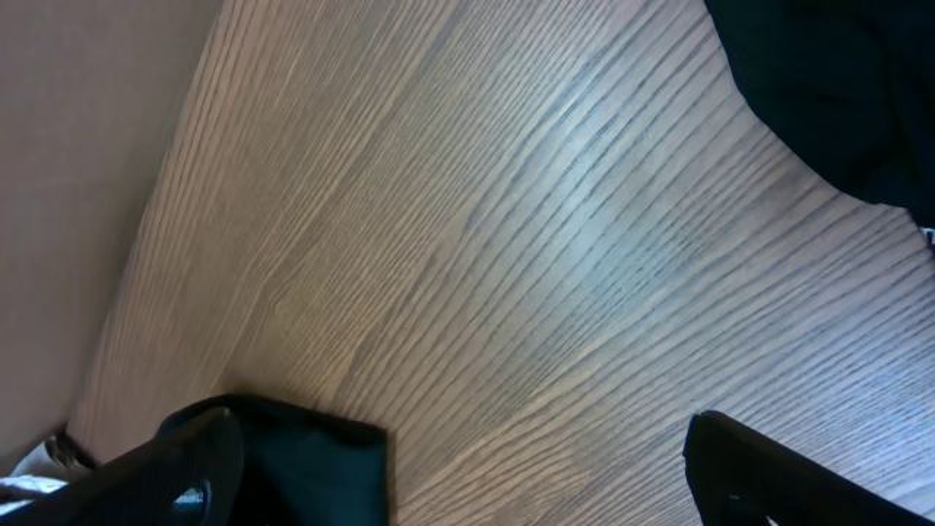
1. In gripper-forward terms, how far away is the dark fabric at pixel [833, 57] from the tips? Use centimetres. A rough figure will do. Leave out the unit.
17
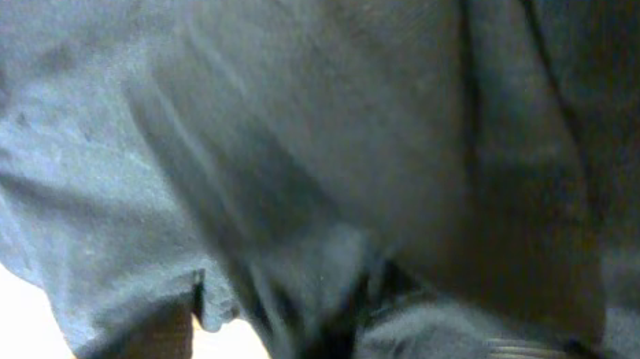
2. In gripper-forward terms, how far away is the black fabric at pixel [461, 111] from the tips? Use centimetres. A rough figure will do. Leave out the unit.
3
